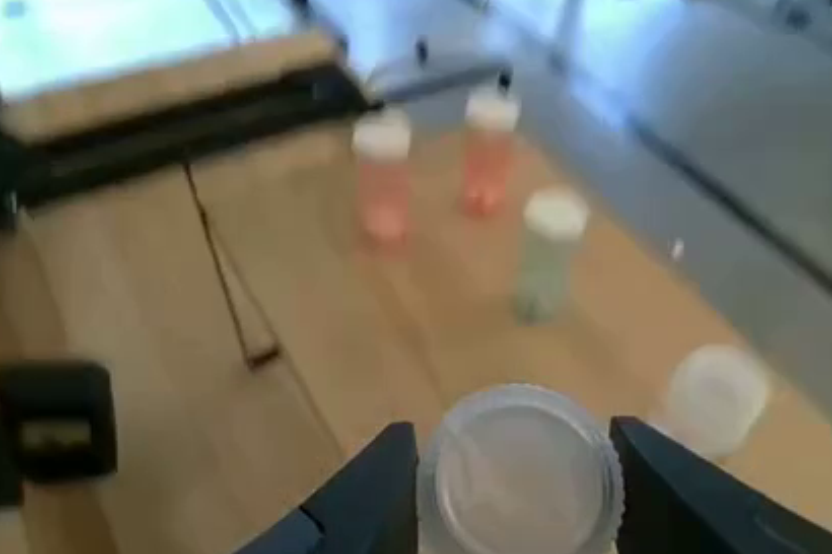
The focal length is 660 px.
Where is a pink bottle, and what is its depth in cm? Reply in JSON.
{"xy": [492, 104], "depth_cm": 32.5}
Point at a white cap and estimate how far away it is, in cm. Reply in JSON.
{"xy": [555, 214], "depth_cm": 27.9}
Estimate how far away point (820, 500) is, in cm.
27.1
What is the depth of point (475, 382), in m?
0.297
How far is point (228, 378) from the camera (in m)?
0.461
